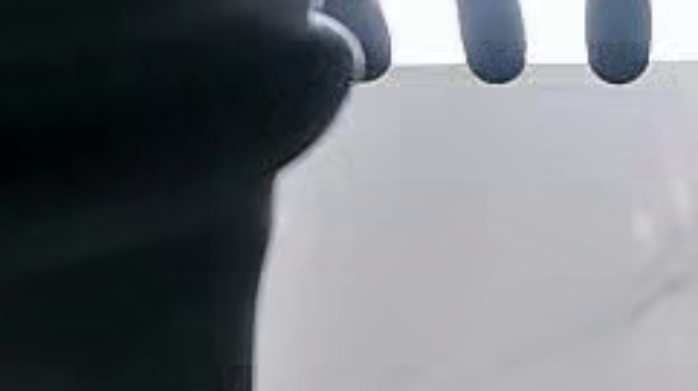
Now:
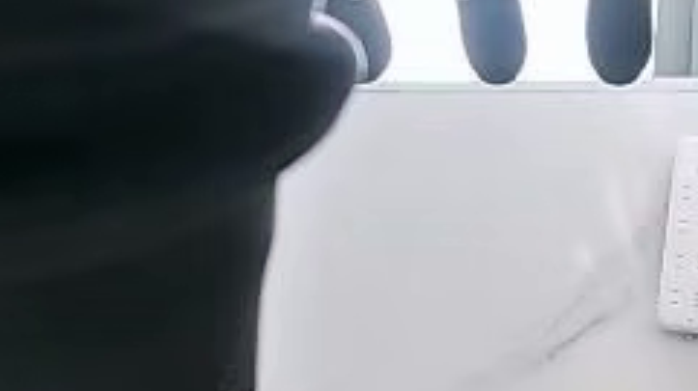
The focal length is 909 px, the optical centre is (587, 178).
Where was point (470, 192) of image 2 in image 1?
[546, 160]
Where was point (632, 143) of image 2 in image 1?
out of view
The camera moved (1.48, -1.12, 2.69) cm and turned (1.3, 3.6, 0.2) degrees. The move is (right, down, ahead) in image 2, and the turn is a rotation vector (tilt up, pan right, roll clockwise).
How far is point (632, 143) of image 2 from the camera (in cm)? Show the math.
Same point in image 1: out of view, so can't triangulate
Depth by eye ≈ 92.3 cm
